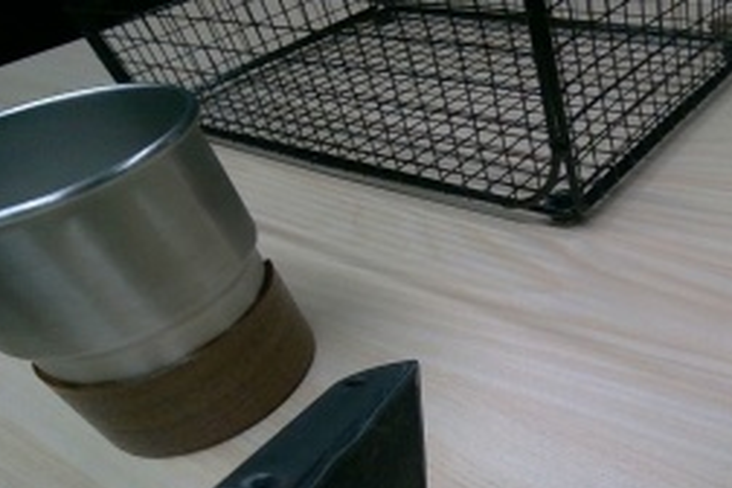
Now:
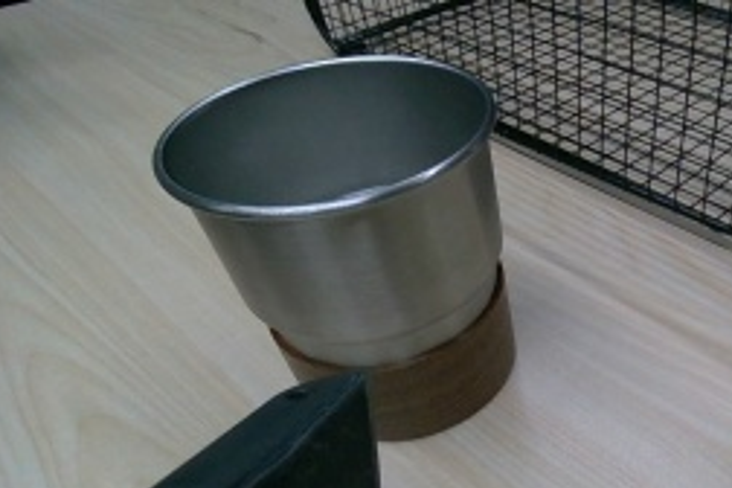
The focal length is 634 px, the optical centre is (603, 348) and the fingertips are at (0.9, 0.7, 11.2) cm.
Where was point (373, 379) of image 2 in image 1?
[139, 388]
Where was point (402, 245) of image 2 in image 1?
[126, 239]
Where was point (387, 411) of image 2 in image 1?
[168, 421]
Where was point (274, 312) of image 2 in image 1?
[22, 340]
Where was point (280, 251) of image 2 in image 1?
out of view
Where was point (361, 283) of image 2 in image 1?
[95, 285]
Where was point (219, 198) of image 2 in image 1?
out of view
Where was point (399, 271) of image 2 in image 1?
[132, 266]
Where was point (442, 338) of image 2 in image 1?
[211, 334]
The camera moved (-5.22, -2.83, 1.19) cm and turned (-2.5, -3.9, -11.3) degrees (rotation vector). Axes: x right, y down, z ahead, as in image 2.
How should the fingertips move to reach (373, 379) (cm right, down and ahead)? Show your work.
In image 1: (139, 388)
Lens distortion: small
With the camera's turn undone = (139, 388) rotated by (2.5, 3.9, 11.3) degrees = (205, 276)
Shift in x = 205 - 373 = -168 px
Pixels from centre = 205 - 603 = -398 px
Depth = (focal length * move right - pixels from centre * move ahead) / shift = (634 * (-5.22) - (-398) * 1.19) / (-168) = (-3309.48 - (-473.62)) / (-168) = -2835.86 / (-168) = 16.9 cm
Right of the camera = (x - centre x) * depth / focal length = (373 - 603) * 16.9 / 634 = -6.1 cm
Down from the camera = (y - centre y) * depth / focal length = (379 - 348) * 16.9 / 634 = 0.8 cm
Offset = (right, down, depth) - fingertips = (-6.1, 0.8, 16.9) - (0.9, 0.7, 11.2) = (-7.0, 0.1, 5.7) cm
Between the fingers? no
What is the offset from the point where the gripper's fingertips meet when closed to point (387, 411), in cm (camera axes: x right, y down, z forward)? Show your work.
In image 1: (168, 421)
Lens distortion: small
With the camera's turn undone = (168, 421) rotated by (2.5, 3.9, 11.3) degrees = (226, 312)
Shift in x = 226 - 387 = -161 px
Pixels from centre = 226 - 603 = -377 px
Depth = (focal length * move right - pixels from centre * move ahead) / shift = (634 * (-5.22) - (-377) * 1.19) / (-161) = (-3309.48 - (-448.63)) / (-161) = -2860.85 / (-161) = 17.8 cm
Right of the camera = (x - centre x) * depth / focal length = (387 - 603) * 17.8 / 634 = -6.1 cm
Down from the camera = (y - centre y) * depth / focal length = (411 - 348) * 17.8 / 634 = 1.8 cm
Offset = (right, down, depth) - fingertips = (-6.1, 1.8, 17.8) - (0.9, 0.7, 11.2) = (-7.0, 1.1, 6.6) cm
Between the fingers? no
